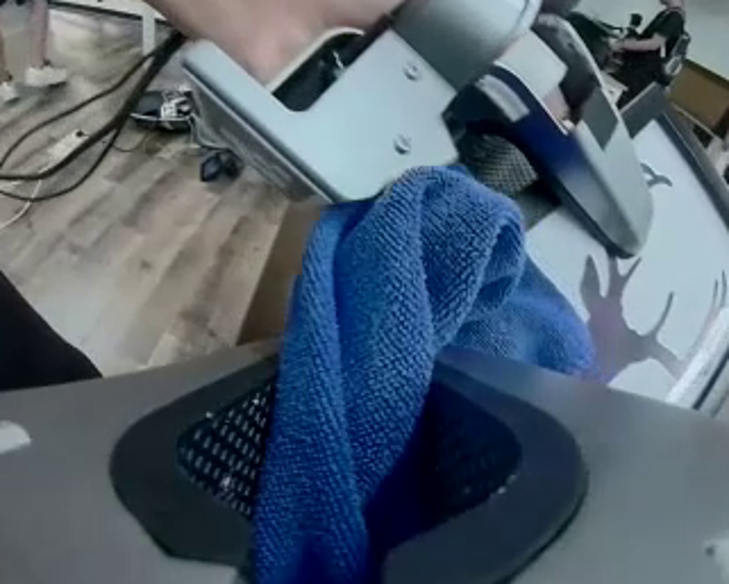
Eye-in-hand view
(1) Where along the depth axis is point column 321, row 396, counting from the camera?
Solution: 87 mm
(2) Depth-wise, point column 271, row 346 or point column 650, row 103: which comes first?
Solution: Point column 271, row 346
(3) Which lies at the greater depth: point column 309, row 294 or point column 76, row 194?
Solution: Point column 76, row 194
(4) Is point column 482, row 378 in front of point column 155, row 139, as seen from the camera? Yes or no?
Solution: Yes
